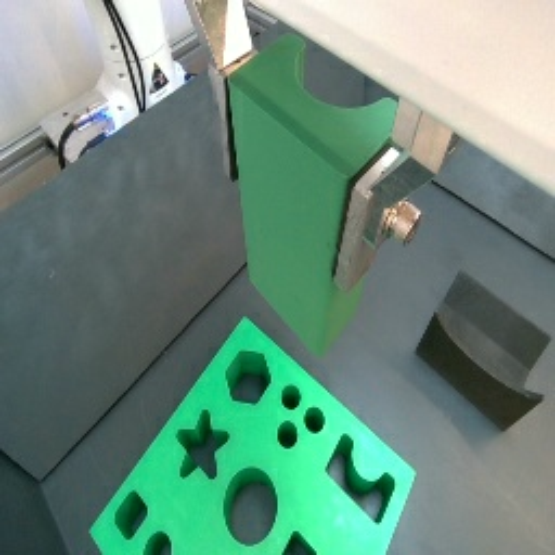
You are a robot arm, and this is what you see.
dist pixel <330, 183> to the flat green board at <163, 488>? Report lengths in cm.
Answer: approx. 31.5 centimeters
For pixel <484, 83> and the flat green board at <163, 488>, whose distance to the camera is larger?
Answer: the flat green board at <163, 488>
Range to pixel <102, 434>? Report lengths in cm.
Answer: approx. 41.6 centimeters
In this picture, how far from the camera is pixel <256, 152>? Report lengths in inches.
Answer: approx. 5.6 inches
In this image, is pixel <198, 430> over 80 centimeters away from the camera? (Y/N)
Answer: N
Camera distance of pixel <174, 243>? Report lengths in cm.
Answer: approx. 46.3 centimeters
